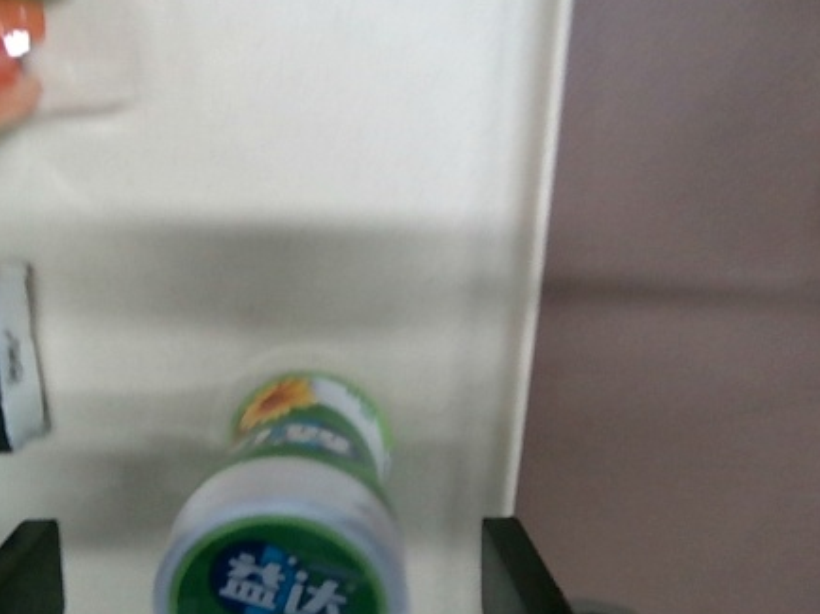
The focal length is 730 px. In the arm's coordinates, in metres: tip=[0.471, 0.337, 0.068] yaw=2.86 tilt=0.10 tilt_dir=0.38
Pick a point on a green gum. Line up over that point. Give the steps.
Green gum: at (293, 565)
Going straight down, the gripper lands at: (278, 526)
Gap right in the image ≈ 0.005 m
Gap up in the image ≈ -0.005 m
Image right, in the arm's axes = (cos(yaw), sin(yaw)) = (cos(2.86), sin(2.86)) = (-0.961, 0.278)
Image up, in the arm's axes = (-sin(yaw), cos(yaw)) = (-0.278, -0.961)
Move = gap right · image right + gap up · image up = 0.005 · (-0.961, 0.278) + (-0.005) · (-0.278, -0.961) = (-0.003, 0.006) m
New position = tip + move = (0.471, 0.337) + (-0.003, 0.006) = (0.468, 0.343) m
Distance to move = √((-0.003)² + 0.006²) = 0.007 m
Already lined up (within 0.02 m)? 0.007 < 0.02, so yes
